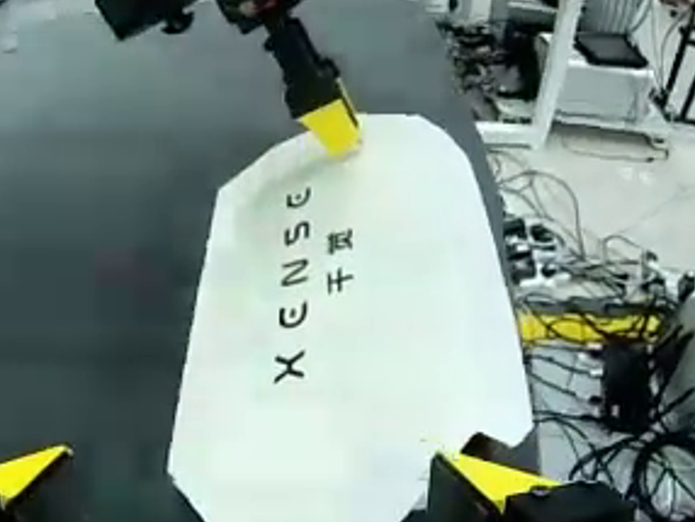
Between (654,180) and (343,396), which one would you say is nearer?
(343,396)

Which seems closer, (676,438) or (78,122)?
(78,122)

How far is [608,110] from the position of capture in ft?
5.456

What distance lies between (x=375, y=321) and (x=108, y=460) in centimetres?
16.5

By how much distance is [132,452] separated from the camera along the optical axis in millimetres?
247

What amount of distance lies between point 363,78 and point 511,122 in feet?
4.479

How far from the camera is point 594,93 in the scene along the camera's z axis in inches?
63.39

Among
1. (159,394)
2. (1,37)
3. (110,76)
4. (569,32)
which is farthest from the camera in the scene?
(569,32)

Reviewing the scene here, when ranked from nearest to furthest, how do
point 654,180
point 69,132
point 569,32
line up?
1. point 69,132
2. point 569,32
3. point 654,180

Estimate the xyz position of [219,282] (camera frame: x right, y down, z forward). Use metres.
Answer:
(-0.070, 0.012, 0.279)

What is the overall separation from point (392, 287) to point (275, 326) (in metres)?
0.059

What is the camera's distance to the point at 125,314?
1.002 feet

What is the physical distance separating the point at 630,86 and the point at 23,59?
1822 mm

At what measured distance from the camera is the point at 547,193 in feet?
5.109

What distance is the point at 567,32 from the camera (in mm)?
1349

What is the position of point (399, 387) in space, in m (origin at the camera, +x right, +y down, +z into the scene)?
(0.021, 0.048, 0.192)

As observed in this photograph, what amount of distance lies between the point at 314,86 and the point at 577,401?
984 mm

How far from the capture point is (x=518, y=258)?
129.1cm

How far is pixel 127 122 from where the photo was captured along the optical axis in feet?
1.465

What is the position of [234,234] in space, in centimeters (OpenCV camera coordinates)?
(-6.7, -1.6, 30.0)

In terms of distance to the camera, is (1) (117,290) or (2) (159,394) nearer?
(2) (159,394)

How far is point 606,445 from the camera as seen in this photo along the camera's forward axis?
922 millimetres

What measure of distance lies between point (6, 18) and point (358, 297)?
12.648 feet
